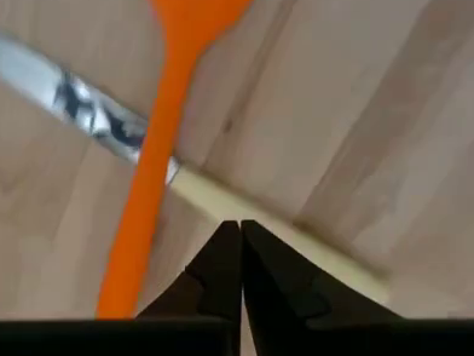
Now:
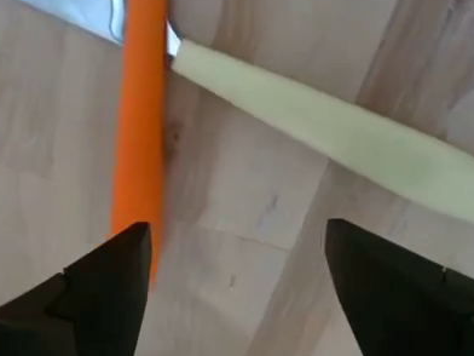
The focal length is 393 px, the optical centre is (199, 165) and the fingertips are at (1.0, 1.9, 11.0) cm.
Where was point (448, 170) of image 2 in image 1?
[336, 273]
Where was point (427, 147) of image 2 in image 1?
[324, 255]
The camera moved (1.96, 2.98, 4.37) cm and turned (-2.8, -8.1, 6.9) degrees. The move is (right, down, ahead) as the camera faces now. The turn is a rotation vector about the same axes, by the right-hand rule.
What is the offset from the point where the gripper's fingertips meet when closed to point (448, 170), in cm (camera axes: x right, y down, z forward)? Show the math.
In image 1: (336, 273)
Lens distortion: small
With the camera's turn undone = (336, 273) rotated by (2.8, 8.1, -6.9) degrees = (412, 237)
Shift in y = 237 - 170 = 67 px
Pixels from centre = 237 - 165 = 72 px
Depth = (focal length * move down - pixels from centre * move ahead) / shift = (393 * 2.98 - 72 * 4.37) / 67 = (1171.14 - 314.64) / 67 = 856.5 / 67 = 12.8 cm
Right of the camera = (x - centre x) * depth / focal length = (448 - 199) * 12.8 / 393 = 8.1 cm
Down from the camera = (y - centre y) * depth / focal length = (170 - 165) * 12.8 / 393 = 0.2 cm
Offset = (right, down, depth) - fingertips = (8.1, 0.2, 12.8) - (1.0, 1.9, 11.0) = (7.1, -1.7, 1.8) cm
Would the fingertips close on that exact spot? no
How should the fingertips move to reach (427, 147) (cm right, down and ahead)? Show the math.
In image 1: (324, 255)
Lens distortion: small
With the camera's turn undone = (324, 255) rotated by (2.8, 8.1, -6.9) degrees = (396, 220)
Shift in y = 220 - 147 = 73 px
Pixels from centre = 220 - 165 = 55 px
Depth = (focal length * move down - pixels from centre * move ahead) / shift = (393 * 2.98 - 55 * 4.37) / 73 = (1171.14 - 240.35) / 73 = 930.79 / 73 = 12.8 cm
Right of the camera = (x - centre x) * depth / focal length = (427 - 199) * 12.8 / 393 = 7.4 cm
Down from the camera = (y - centre y) * depth / focal length = (147 - 165) * 12.8 / 393 = -0.6 cm
Offset = (right, down, depth) - fingertips = (7.4, -0.6, 12.8) - (1.0, 1.9, 11.0) = (6.4, -2.5, 1.8) cm
Would the fingertips close on that exact spot? no
